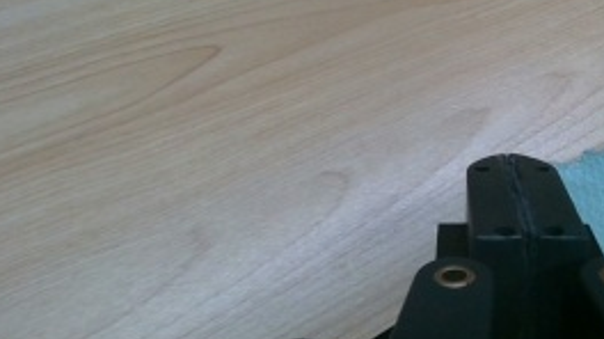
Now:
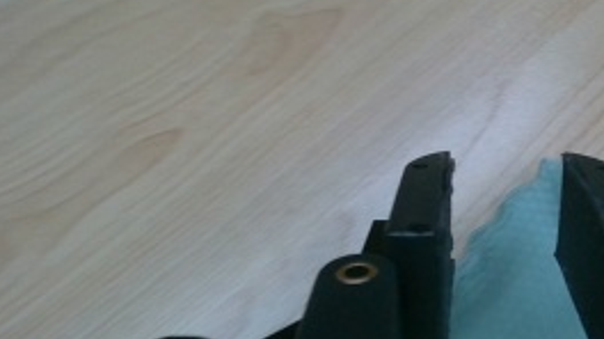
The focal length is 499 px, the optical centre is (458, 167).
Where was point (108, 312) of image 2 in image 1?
[571, 16]
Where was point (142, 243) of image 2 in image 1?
out of view
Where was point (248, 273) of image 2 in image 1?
out of view
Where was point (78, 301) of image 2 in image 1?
[550, 5]
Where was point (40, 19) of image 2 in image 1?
out of view
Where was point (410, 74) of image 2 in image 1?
out of view
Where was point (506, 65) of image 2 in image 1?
out of view
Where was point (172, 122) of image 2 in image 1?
out of view
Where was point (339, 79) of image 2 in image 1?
out of view
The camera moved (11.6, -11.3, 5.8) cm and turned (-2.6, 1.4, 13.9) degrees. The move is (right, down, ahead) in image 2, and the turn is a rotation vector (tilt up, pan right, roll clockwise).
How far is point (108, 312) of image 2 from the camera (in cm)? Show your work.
Same point in image 1: (571, 16)
Lens distortion: small
Without the rotation = (571, 16) rotated by (2.6, -1.4, -13.9) degrees = (517, -30)
Shift in x = 517 - 108 = 409 px
Pixels from centre = 517 - 458 = 59 px
Depth = (focal length * move right - pixels from centre * move ahead) / shift = (499 * 11.6 - 59 * 5.8) / 409 = (5788.4 - 342.2) / 409 = 5446.2 / 409 = 13.3 cm
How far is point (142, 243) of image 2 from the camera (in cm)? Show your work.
Same point in image 1: out of view, so can't triangulate
Depth by eye ≈ 13.8 cm
